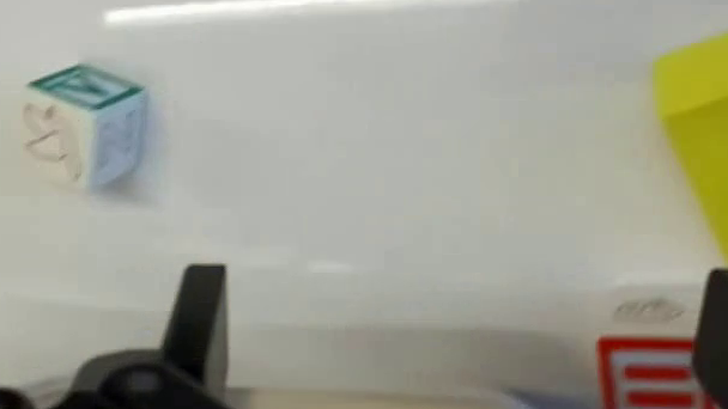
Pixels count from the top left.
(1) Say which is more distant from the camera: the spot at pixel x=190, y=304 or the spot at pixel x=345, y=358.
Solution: spot at pixel x=345, y=358
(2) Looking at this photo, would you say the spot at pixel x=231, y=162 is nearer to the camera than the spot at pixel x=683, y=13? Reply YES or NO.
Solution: NO
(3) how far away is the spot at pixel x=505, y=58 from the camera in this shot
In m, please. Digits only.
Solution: 0.257
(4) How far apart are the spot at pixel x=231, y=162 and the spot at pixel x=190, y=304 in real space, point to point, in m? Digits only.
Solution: 0.169
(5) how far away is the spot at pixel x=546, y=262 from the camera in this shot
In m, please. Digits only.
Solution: 0.275
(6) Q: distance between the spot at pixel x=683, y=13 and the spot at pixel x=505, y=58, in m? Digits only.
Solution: 0.047
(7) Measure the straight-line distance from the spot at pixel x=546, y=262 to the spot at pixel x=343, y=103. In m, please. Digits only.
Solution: 0.080
